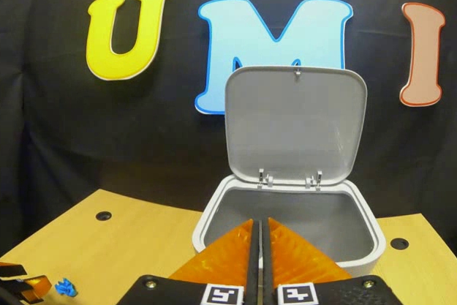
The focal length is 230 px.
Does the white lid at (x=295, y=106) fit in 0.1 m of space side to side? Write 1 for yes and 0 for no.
0
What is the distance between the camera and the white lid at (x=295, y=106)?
I'd estimate 301 mm.
